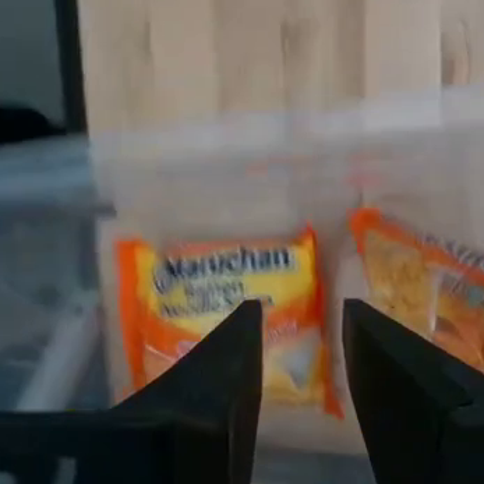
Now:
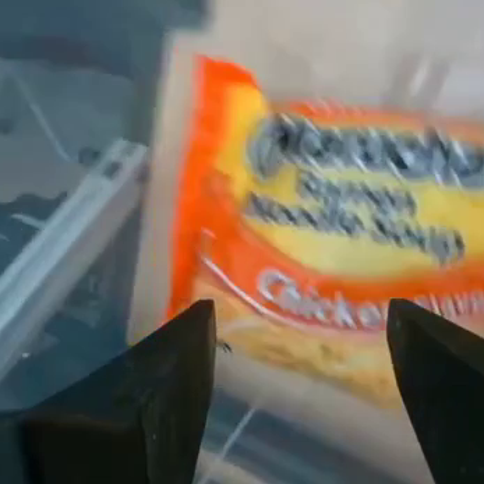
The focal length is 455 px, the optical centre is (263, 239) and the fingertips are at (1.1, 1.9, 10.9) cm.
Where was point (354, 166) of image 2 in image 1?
[208, 275]
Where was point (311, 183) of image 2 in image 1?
[190, 289]
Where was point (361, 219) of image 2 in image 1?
[219, 301]
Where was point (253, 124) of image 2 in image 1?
[153, 267]
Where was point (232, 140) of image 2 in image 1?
[143, 278]
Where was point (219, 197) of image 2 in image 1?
[144, 310]
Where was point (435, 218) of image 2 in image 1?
[255, 290]
